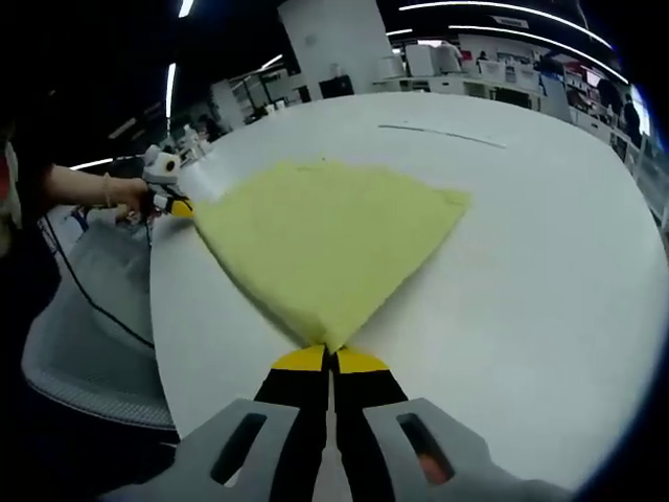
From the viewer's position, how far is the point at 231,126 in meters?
4.818

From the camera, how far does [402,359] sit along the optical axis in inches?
4.75

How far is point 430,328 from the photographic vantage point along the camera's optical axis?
129 mm

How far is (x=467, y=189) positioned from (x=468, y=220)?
58mm

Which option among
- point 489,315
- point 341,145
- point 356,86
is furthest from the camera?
point 356,86

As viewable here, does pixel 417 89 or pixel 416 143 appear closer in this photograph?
pixel 416 143

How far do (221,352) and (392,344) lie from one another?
13.8cm

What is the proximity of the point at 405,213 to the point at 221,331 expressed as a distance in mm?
203

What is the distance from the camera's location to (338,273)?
168 mm

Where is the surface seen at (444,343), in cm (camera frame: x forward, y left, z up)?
(11.8, -7.2, -5.9)

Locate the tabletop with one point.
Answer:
(544, 261)

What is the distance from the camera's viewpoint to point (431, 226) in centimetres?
18.4

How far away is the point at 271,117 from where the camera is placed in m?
1.245

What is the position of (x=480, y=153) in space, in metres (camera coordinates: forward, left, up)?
(0.269, -0.237, 0.155)

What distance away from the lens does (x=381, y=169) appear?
11.18 inches

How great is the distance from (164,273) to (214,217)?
4.98 inches

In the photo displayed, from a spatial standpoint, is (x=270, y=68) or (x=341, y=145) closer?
(x=341, y=145)

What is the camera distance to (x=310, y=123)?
673 mm
